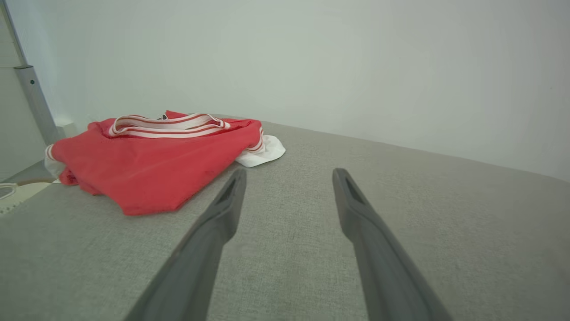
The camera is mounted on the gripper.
Range to point (510, 298), in inches? Roughly is fine.

8 in

Range to point (303, 222), in inches? Roughly is fine.

10 in

Range to point (99, 125), in inches? Roughly is fine.

13 in

Range to point (449, 117), in inches? Roughly is fine.

24 in

Range to point (140, 164), in inches? Roughly is fine.

11 in

Range to point (458, 92), in inches? Roughly is fine.

23 in

